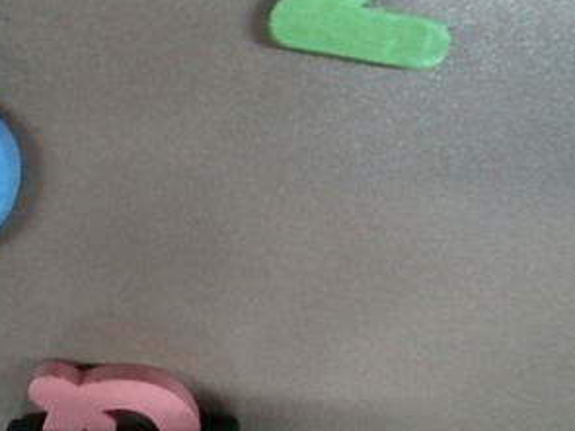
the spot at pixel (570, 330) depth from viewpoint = 16 centimetres
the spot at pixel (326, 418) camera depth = 16 centimetres
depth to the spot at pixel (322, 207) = 15 centimetres
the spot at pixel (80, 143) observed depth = 14 centimetres
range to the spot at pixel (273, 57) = 14 centimetres
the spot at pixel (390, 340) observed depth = 16 centimetres
